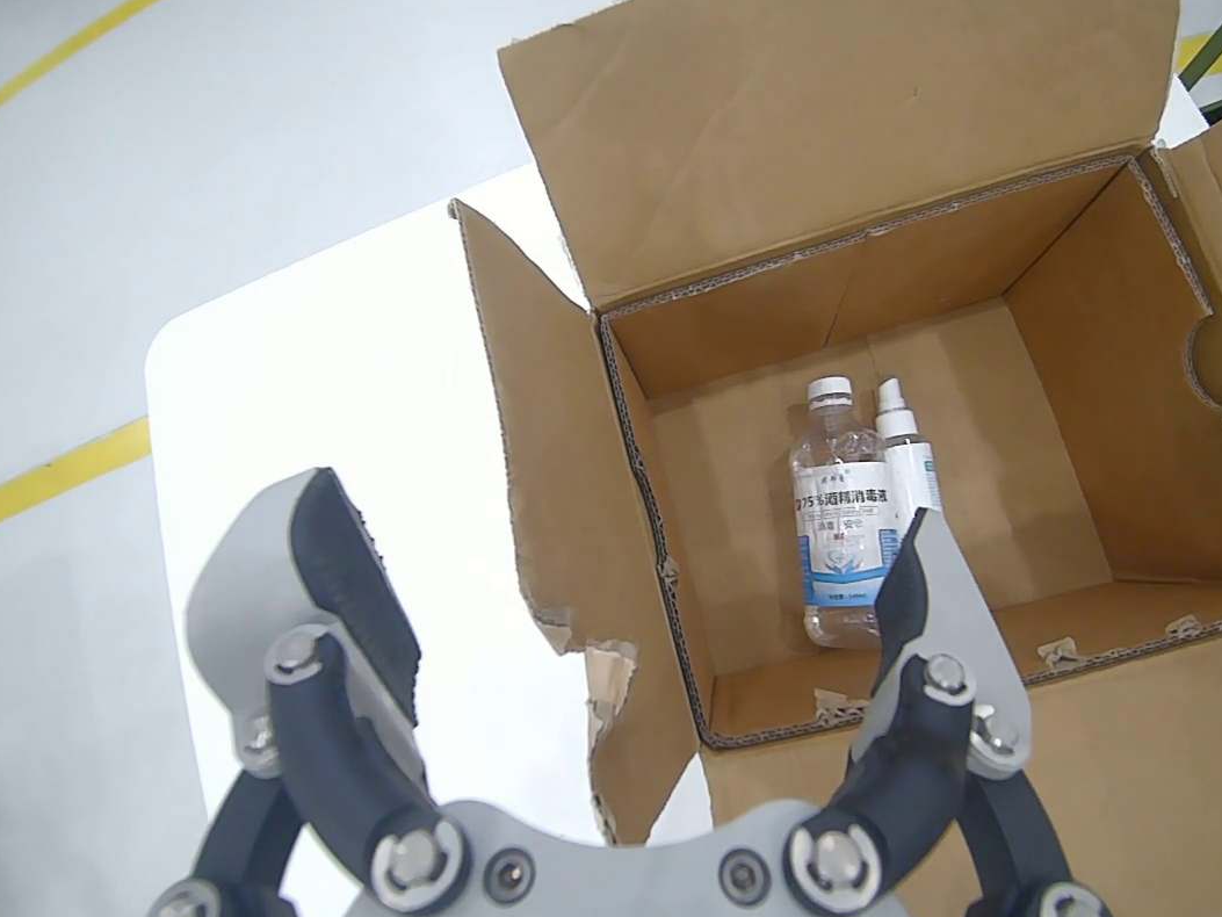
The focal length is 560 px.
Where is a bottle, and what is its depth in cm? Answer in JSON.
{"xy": [846, 533], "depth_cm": 35.2}
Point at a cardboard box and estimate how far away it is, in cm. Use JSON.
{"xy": [872, 150], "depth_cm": 26.1}
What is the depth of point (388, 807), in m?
0.066
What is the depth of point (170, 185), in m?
1.359
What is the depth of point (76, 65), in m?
1.496
